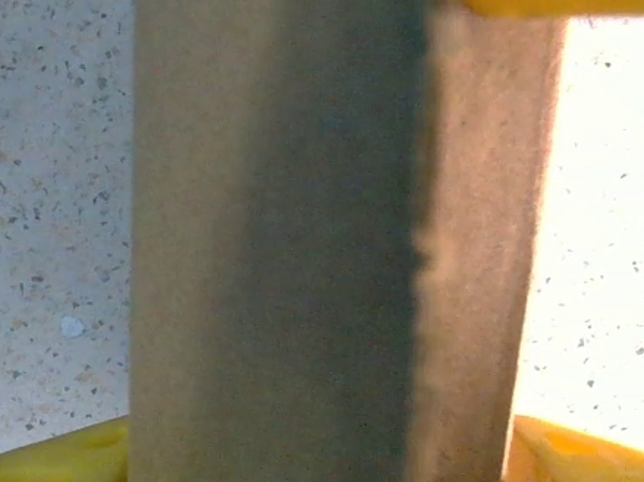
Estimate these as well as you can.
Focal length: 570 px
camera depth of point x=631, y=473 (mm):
70
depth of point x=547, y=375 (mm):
220
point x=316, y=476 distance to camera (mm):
64
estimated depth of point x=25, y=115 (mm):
183
